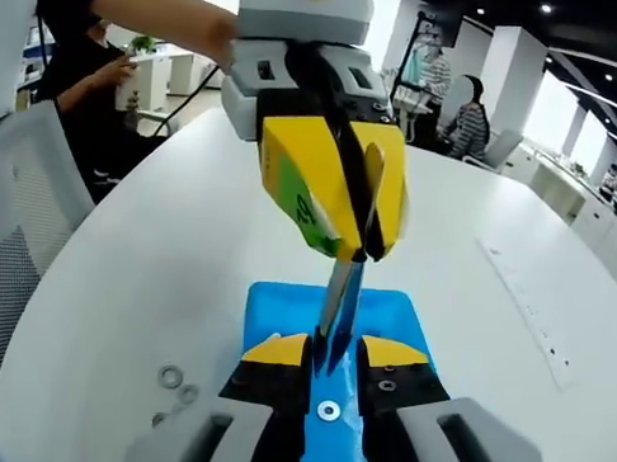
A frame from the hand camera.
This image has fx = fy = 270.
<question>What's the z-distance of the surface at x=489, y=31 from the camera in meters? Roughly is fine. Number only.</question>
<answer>2.9</answer>
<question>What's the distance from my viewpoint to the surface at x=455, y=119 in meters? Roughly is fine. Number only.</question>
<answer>1.8</answer>
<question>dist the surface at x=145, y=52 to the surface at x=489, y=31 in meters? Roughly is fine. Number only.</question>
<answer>5.4</answer>
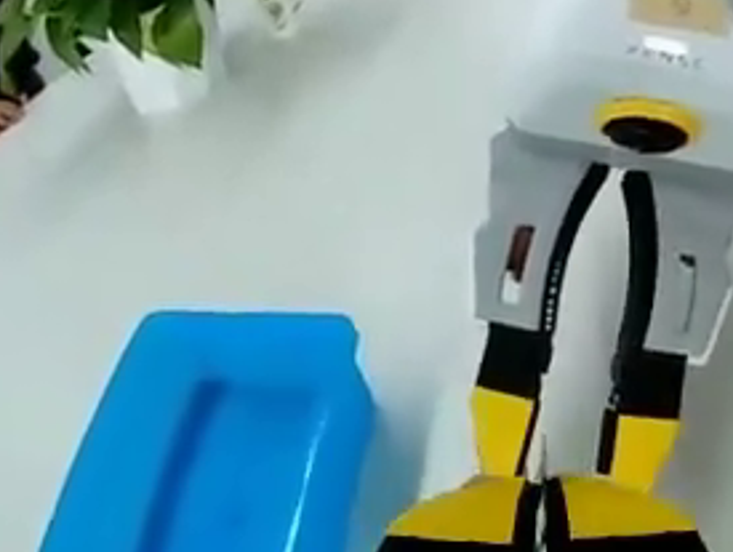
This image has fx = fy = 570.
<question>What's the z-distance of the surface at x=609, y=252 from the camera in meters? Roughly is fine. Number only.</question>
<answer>0.3</answer>
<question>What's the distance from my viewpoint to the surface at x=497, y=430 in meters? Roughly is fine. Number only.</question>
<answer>0.2</answer>
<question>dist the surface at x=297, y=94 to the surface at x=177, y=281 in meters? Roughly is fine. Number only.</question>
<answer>0.3</answer>
